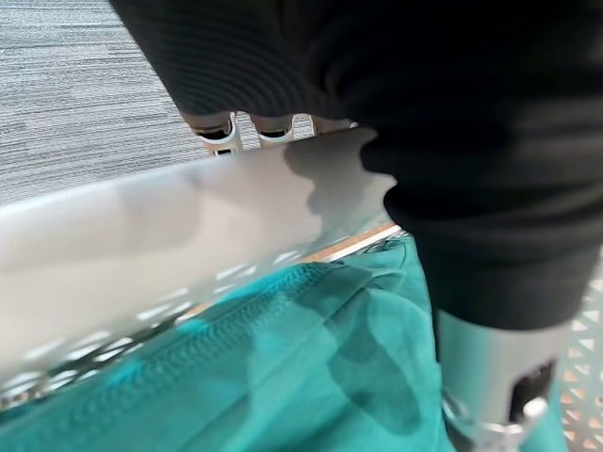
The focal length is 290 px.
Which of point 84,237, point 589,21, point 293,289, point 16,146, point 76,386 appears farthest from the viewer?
point 16,146

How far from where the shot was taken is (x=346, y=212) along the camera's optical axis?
0.092 metres

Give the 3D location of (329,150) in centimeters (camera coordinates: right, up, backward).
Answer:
(0.6, 2.6, -8.4)

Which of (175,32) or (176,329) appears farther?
(176,329)

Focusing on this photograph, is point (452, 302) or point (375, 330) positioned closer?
point (452, 302)

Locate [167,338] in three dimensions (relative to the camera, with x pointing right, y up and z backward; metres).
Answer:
(-0.048, -0.033, -0.100)

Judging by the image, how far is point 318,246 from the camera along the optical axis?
0.096m

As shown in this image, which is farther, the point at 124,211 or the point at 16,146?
the point at 16,146

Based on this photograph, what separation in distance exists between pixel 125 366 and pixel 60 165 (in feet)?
2.043

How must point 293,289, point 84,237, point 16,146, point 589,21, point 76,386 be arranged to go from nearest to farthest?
point 589,21
point 84,237
point 76,386
point 293,289
point 16,146

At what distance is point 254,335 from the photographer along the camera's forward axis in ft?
0.355

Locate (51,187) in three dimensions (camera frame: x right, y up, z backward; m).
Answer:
(-0.457, 0.097, -0.524)

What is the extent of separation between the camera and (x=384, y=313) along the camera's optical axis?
13.1 centimetres

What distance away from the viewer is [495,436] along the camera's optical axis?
76 mm

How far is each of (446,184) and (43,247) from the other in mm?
81

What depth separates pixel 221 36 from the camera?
62mm

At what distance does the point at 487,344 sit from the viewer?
67 mm

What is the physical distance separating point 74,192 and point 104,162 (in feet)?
2.051

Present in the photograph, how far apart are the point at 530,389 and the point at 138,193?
100 millimetres

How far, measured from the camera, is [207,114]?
0.096 m

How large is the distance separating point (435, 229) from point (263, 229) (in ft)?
0.144

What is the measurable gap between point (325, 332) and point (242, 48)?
97 millimetres

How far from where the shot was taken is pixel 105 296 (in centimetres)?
6.9
